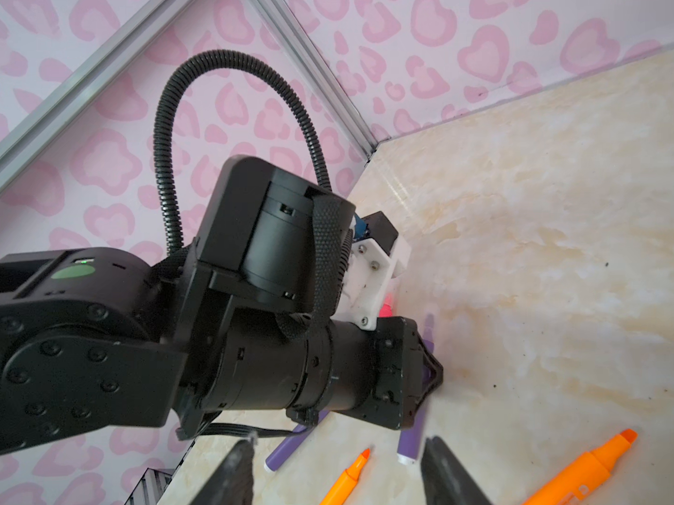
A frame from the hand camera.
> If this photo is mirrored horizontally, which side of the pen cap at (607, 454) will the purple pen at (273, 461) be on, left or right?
right
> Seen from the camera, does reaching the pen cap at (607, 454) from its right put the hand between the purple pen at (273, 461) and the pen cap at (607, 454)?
no
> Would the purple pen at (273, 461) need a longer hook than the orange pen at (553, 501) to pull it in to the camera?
yes
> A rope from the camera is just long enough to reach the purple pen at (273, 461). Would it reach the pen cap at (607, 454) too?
yes
